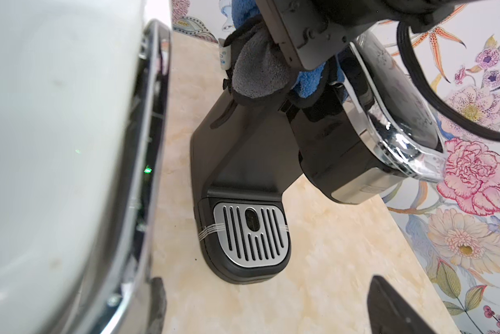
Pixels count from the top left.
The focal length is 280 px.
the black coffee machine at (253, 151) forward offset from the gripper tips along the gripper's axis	178 millimeters.
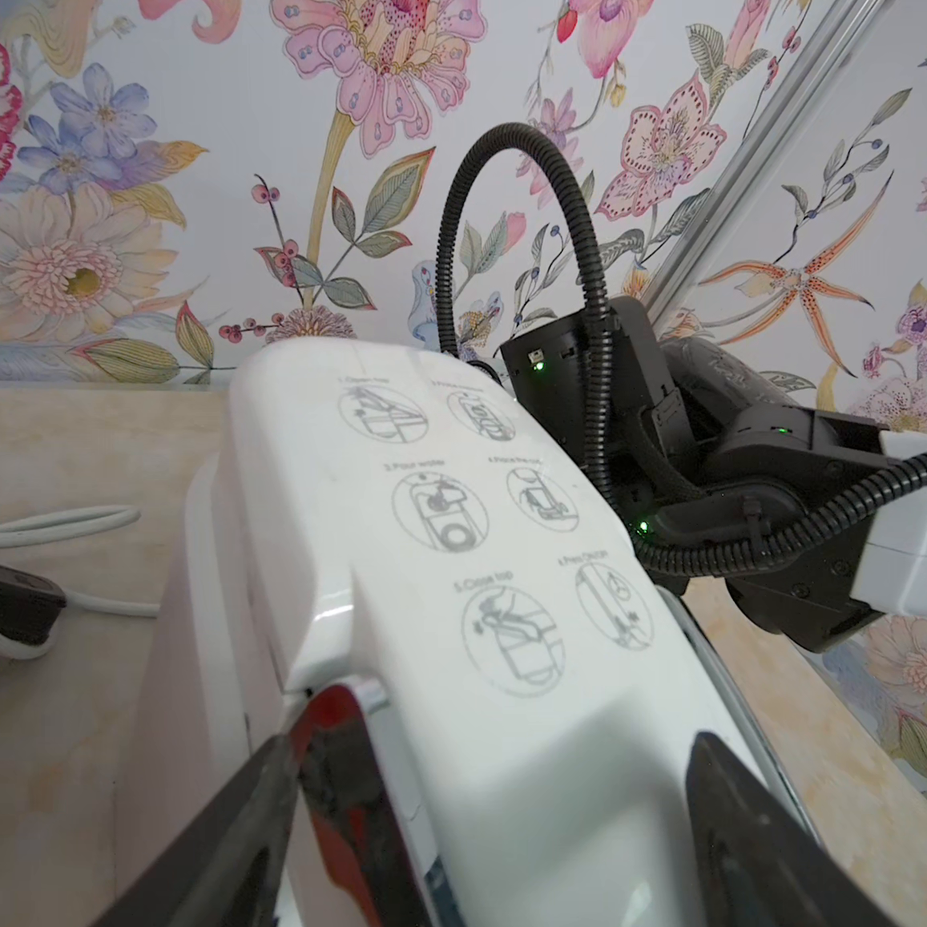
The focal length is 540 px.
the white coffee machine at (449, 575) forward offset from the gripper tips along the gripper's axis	25 millimeters.
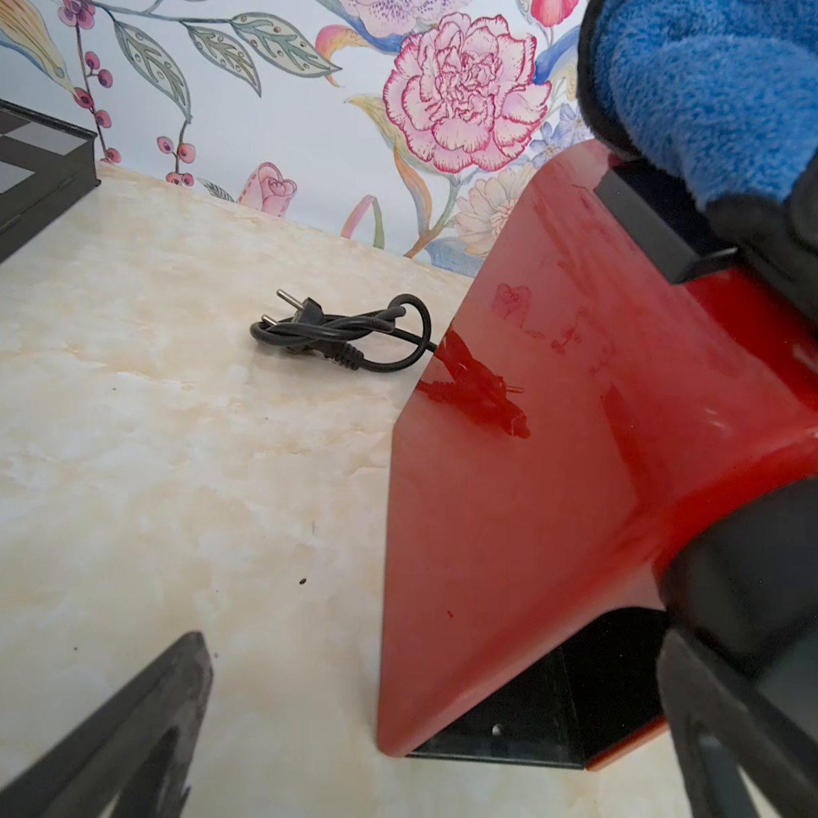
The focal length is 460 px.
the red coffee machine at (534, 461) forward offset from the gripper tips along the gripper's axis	57 millimeters.
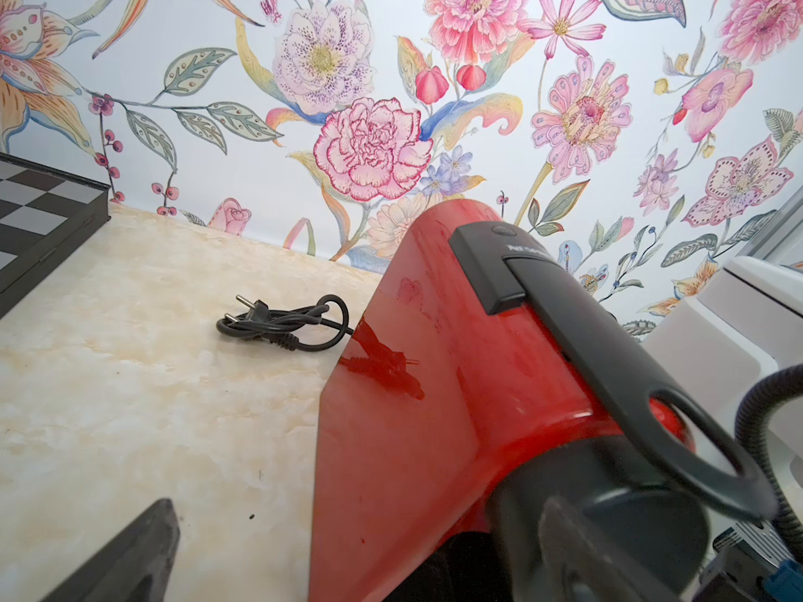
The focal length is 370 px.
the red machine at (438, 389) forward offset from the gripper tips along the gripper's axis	63 millimeters.
